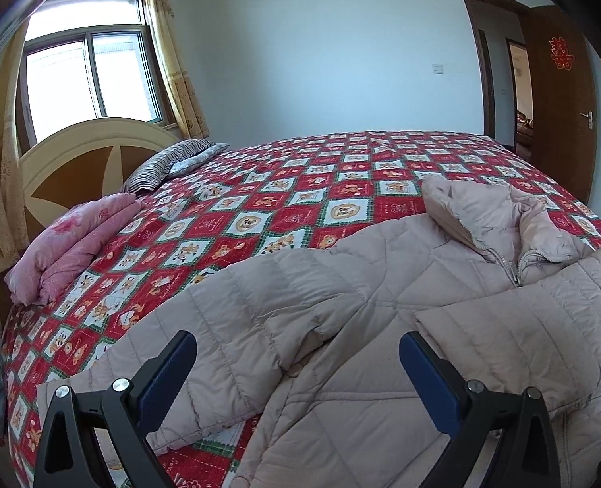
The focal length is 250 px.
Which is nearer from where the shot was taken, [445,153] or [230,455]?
[230,455]

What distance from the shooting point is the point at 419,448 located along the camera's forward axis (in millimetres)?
94

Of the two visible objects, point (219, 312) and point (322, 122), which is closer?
point (219, 312)

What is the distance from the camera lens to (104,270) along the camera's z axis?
1.462ft

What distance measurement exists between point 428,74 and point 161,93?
214.5 centimetres

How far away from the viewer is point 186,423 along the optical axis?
0.149 meters

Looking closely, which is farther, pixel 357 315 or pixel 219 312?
pixel 219 312

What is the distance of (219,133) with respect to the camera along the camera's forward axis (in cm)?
216.8

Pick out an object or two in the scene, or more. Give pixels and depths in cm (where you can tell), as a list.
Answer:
- red checked bedspread [294,195]: 55.3 cm
- striped pillow [167,163]: 109.5 cm
- headboard [80,159]
- pale pink quilted jacket [373,306]: 20.2 cm
- folded pink quilt [71,242]

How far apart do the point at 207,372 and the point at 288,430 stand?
0.315ft

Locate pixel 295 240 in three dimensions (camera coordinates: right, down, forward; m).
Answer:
(-0.007, -0.006, 0.381)

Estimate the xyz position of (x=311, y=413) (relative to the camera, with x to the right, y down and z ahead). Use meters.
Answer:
(0.008, 0.113, 0.135)

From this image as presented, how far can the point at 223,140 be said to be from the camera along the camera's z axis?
7.221ft

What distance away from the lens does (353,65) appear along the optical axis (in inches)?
63.03

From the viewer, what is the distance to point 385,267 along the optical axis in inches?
9.72

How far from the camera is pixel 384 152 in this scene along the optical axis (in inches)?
28.38

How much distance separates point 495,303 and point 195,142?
5.062ft

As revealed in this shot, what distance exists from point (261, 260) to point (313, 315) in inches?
3.55
